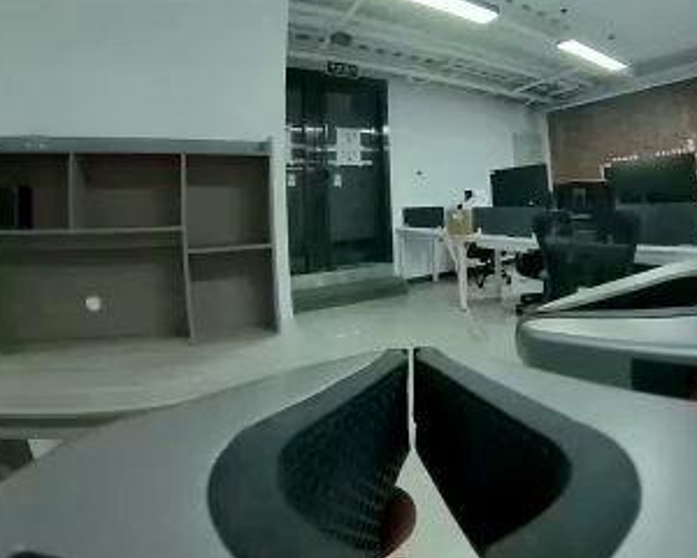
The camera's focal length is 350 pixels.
Does point x=300, y=131 appear closer to the camera than point x=284, y=410 in this picture?
1) No
2) Yes
1
Does point x=433, y=298 appear closer to the camera than point x=266, y=156 in this picture?
1) Yes
2) No
2
Does point x=523, y=12 appear closer to the camera than point x=379, y=98 in this picture?
1) No
2) Yes
2
Please report the distance between the lens and point x=470, y=59.
1) 3.25 m
2) 15.18 m
3) 7.02 m
1
Calculate the distance from point x=433, y=298 to point x=470, y=59.
1) 2.76 m
2) 1.53 m
3) 0.85 m
4) 0.47 m
1
